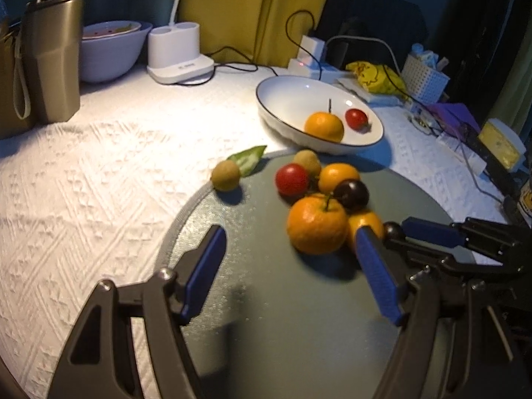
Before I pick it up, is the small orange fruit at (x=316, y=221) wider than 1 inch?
Yep
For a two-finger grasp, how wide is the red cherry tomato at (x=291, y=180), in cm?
~3 centimetres
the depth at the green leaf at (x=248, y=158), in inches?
~8 inches
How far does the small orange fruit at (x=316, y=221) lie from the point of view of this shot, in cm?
~14 centimetres
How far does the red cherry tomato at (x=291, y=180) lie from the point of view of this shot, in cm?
~18 centimetres
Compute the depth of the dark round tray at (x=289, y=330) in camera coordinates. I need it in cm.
~11 centimetres
